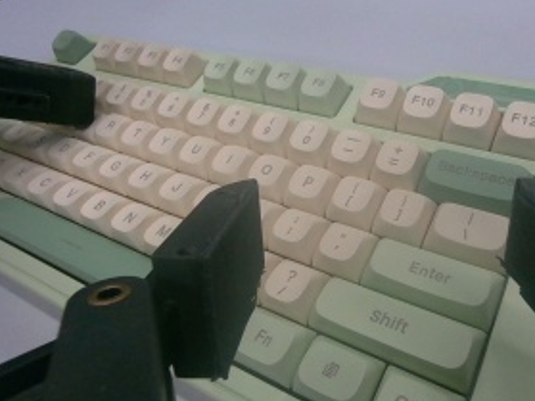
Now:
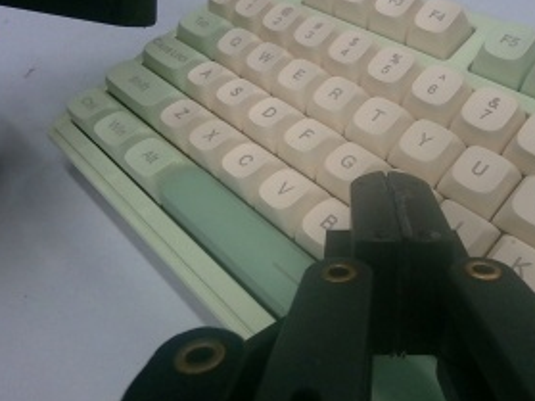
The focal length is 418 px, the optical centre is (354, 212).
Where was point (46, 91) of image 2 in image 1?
out of view
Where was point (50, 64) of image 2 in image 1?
out of view
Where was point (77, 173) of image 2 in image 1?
out of view
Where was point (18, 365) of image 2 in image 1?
out of view
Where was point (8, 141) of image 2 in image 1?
out of view
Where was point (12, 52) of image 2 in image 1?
out of view
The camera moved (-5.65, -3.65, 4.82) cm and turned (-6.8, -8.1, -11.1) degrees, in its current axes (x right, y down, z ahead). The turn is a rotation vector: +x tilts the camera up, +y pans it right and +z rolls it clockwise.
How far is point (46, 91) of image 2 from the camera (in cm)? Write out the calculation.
Same point in image 1: out of view, so can't triangulate
Depth ≈ 21.2 cm
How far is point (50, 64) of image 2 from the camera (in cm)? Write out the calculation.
Same point in image 1: out of view, so can't triangulate
Depth ≈ 22.5 cm
